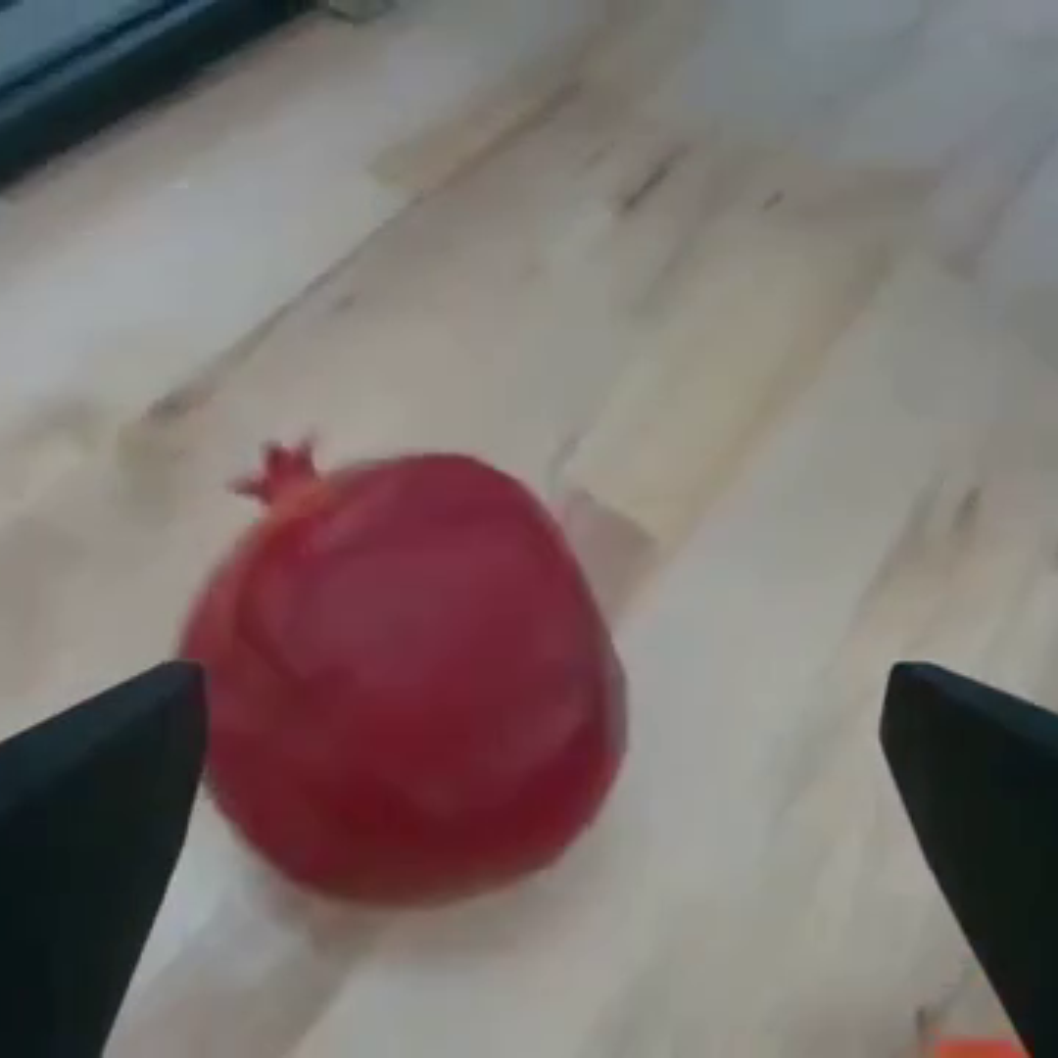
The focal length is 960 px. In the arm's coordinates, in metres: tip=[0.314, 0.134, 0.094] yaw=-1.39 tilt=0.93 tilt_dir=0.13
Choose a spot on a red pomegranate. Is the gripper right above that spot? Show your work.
Red pomegranate: pixel (407, 674)
Spot straight below the gripper: (511, 865)
Gap right in the image ≈ -0.019 m
Gap up in the image ≈ 0.028 m
Image right, in the arm's axes = (cos(yaw), sin(yaw)) = (cos(-1.39), sin(-1.39)) = (0.180, -0.984)
Image up, in the arm's axes = (-sin(yaw), cos(yaw)) = (0.984, 0.180)
Move = gap right * image right + gap up * image up = -0.019 * (0.180, -0.984) + 0.028 * (0.984, 0.180) = (0.024, 0.024) m
Goal = tip + move = (0.314, 0.134) + (0.024, 0.024) = (0.338, 0.158) m
Distance to move = sqrt(0.024^2 + 0.024^2) = 0.034 m
Lined up (within 0.02 m)? 0.034 >= 0.02, so no
